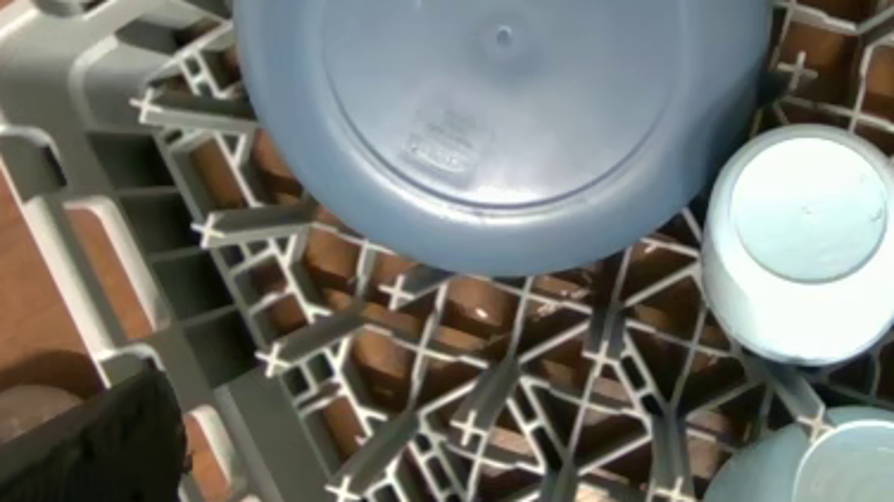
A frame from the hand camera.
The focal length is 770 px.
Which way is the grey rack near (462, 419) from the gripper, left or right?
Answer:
Left.
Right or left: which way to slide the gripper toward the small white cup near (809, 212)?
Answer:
Right.
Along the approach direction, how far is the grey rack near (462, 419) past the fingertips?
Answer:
171 millimeters.
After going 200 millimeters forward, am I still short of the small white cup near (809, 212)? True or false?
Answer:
False.
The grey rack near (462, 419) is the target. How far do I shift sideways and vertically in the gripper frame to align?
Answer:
36 millimeters left, 160 millimeters down.
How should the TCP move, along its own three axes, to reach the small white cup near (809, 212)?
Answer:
75 millimeters right, 37 millimeters down, 125 millimeters forward.
